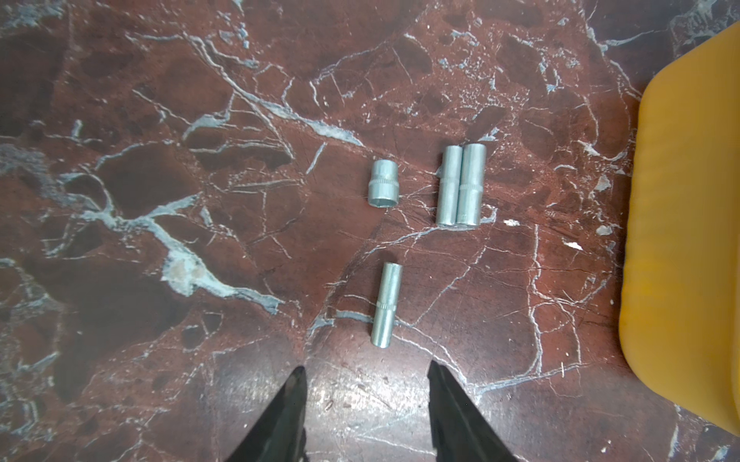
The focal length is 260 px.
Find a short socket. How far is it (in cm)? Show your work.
Position in the image: (384, 180)
Edges: (369, 182), (398, 184)
Size in the image = √((398 − 369)² + (184 − 182)²) = 29 px
Actual size ≈ 1.7 cm
Distance = focal length × actual size / size in the image = 260 × 1.7 / 29 = 15.2 cm
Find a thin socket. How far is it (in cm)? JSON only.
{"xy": [386, 303], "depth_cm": 15.0}
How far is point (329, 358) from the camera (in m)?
0.15
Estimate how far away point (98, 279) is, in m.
0.14
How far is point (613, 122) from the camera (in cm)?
19.2
